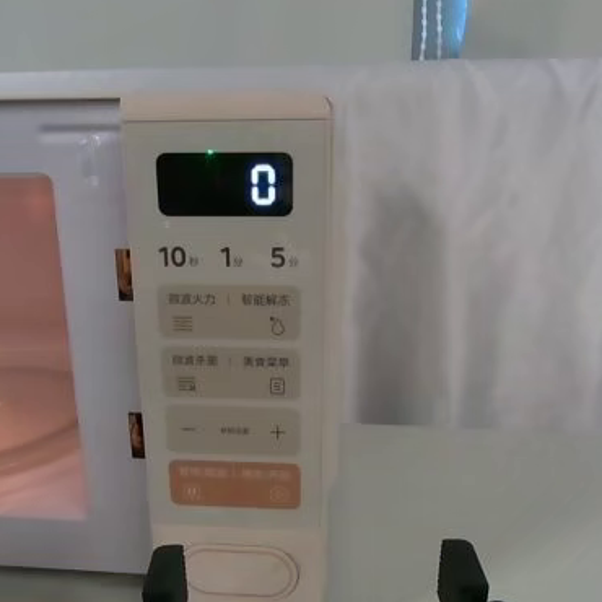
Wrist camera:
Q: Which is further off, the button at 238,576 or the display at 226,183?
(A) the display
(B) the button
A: B
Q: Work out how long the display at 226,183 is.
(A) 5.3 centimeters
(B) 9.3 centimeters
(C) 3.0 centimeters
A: A
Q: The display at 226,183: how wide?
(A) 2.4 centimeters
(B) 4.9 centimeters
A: A
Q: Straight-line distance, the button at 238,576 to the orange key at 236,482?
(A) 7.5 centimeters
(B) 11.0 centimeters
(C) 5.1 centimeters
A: C
